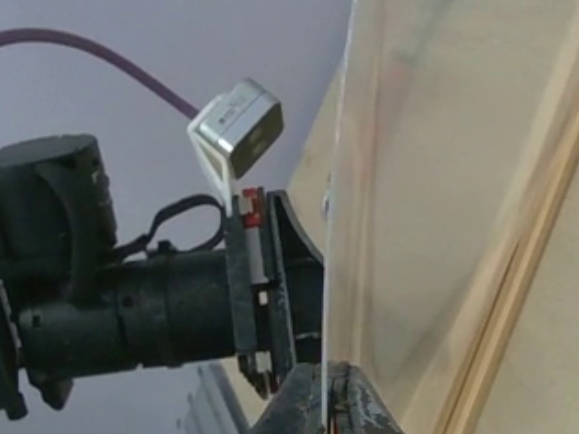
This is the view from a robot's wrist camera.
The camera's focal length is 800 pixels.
range to the spot at pixel 160,335: 39.1 cm.
straight-line distance the spot at pixel 554,273 to the spot at pixel 206,412: 44.3 cm.
estimated depth of the spot at pixel 133,173: 69.3 cm.
distance camera to the spot at pixel 35,414: 74.3 cm.
distance from camera to the spot at pixel 171,160: 69.8 cm.
the spot at pixel 333,81 observed depth: 71.8 cm.
the spot at pixel 206,412 distance to camera: 73.9 cm.
